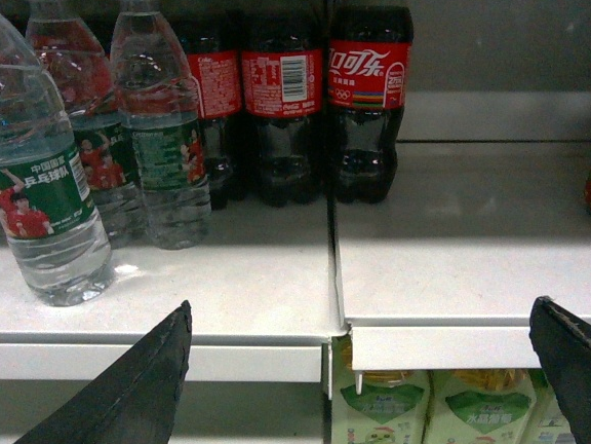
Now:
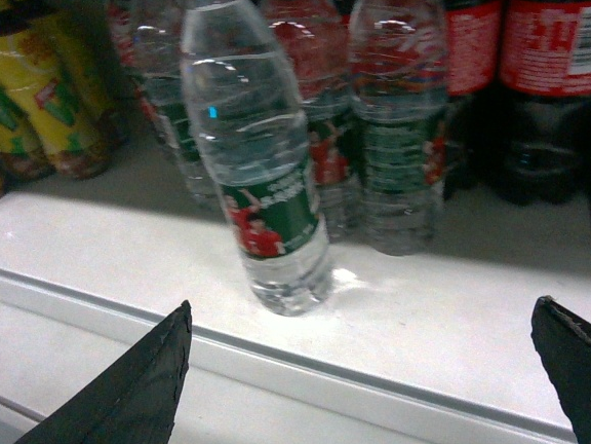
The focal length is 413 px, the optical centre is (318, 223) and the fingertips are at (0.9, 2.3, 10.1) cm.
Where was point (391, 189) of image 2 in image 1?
[159, 186]
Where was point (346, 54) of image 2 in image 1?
[110, 81]
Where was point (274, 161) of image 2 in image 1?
[35, 145]
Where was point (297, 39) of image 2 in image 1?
[63, 66]
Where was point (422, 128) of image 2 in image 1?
[177, 134]
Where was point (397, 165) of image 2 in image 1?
[160, 165]
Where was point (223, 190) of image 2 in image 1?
out of view
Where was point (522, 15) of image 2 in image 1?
[248, 61]
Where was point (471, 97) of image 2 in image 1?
[224, 120]
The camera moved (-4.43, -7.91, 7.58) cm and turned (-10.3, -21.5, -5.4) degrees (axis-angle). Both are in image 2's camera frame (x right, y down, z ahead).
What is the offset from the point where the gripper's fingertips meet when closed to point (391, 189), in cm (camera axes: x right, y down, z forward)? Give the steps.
In image 1: (159, 186)
Lens distortion: small
Without the rotation = (159, 186) rotated by (10.3, 21.5, 5.4) degrees = (326, 106)
Parallax in y = 106 - 189 = -83 px
Pixels from centre = 106 - 223 = -117 px
Depth = (focal length * move down - pixels from centre * move ahead) / parallax = (413 * (-7.91) - (-117) * 7.58) / (-83) = (-3266.83 - (-886.86)) / (-83) = -2379.97 / (-83) = 28.7 cm
Right of the camera = (x - centre x) * depth / focal length = (391 - 318) * 28.7 / 413 = 5.1 cm
Down from the camera = (y - centre y) * depth / focal length = (189 - 223) * 28.7 / 413 = -2.4 cm
Offset = (right, down, depth) - fingertips = (5.1, -2.4, 28.7) - (0.9, 2.3, 10.1) = (4.2, -4.7, 18.6) cm
If I closed now, would that point be between the fingertips? no
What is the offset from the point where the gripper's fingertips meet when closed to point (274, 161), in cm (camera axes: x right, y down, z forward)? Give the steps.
In image 1: (35, 145)
Lens distortion: small
Without the rotation = (35, 145) rotated by (10.3, 21.5, 5.4) degrees = (225, 66)
Parallax in y = 66 - 161 = -95 px
Pixels from centre = 66 - 223 = -157 px
Depth = (focal length * move down - pixels from centre * move ahead) / parallax = (413 * (-7.91) - (-157) * 7.58) / (-95) = (-3266.83 - (-1190.06)) / (-95) = -2076.77 / (-95) = 21.9 cm
Right of the camera = (x - centre x) * depth / focal length = (274 - 318) * 21.9 / 413 = -2.3 cm
Down from the camera = (y - centre y) * depth / focal length = (161 - 223) * 21.9 / 413 = -3.3 cm
Offset = (right, down, depth) - fingertips = (-2.3, -3.3, 21.9) - (0.9, 2.3, 10.1) = (-3.2, -5.6, 11.8) cm
If I closed now, would that point be between the fingertips? no
